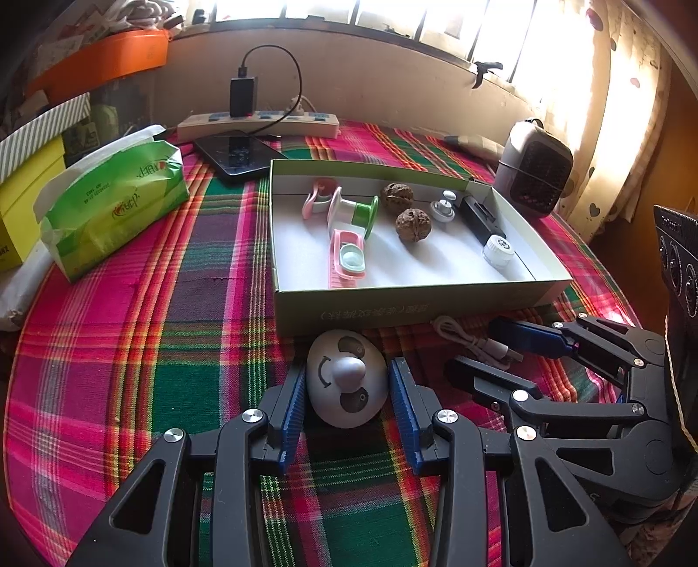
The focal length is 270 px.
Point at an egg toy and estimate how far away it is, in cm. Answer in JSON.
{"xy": [347, 377], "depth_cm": 10.4}
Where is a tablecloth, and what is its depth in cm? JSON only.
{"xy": [131, 349], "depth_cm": 11.1}
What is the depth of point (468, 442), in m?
0.06
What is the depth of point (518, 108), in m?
0.47
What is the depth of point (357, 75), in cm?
40.8
